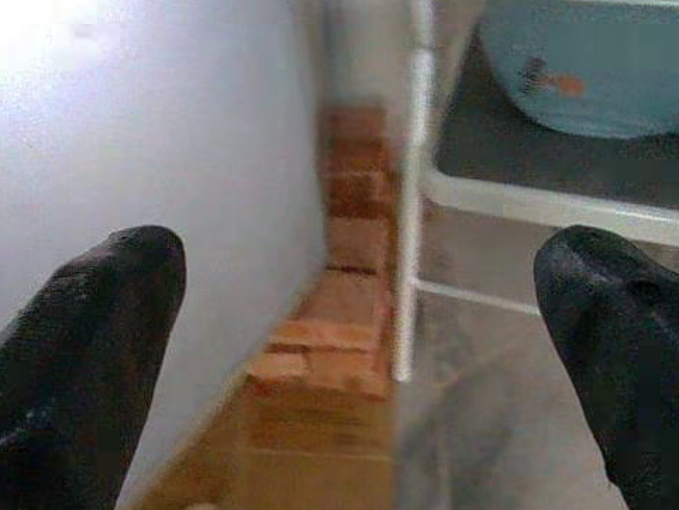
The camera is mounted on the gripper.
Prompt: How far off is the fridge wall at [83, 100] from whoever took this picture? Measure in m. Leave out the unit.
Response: 0.385

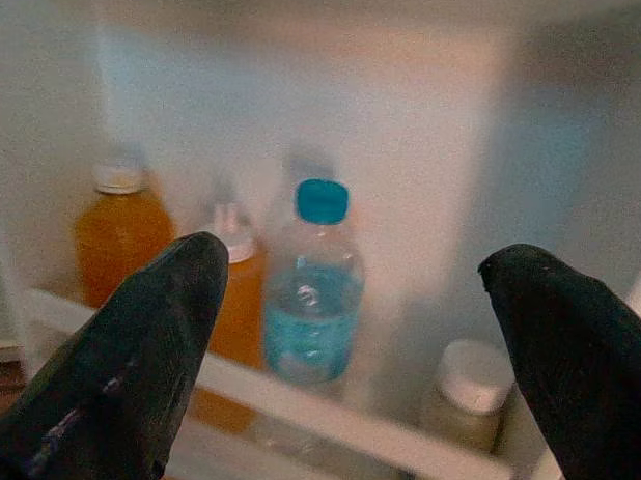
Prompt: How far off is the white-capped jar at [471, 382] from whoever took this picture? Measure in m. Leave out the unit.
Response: 0.207

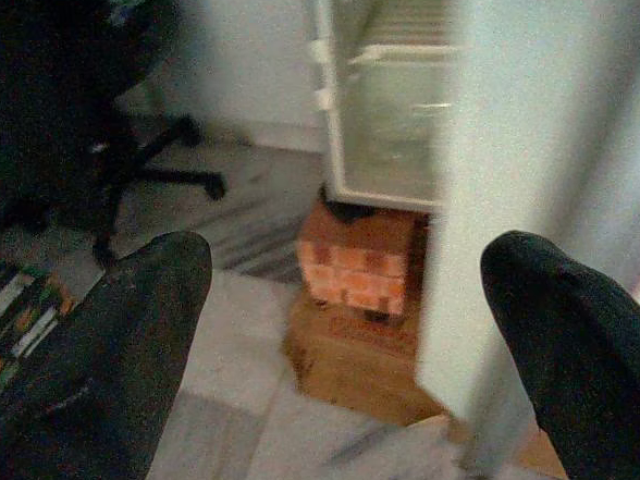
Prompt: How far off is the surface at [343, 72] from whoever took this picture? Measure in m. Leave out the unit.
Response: 0.704

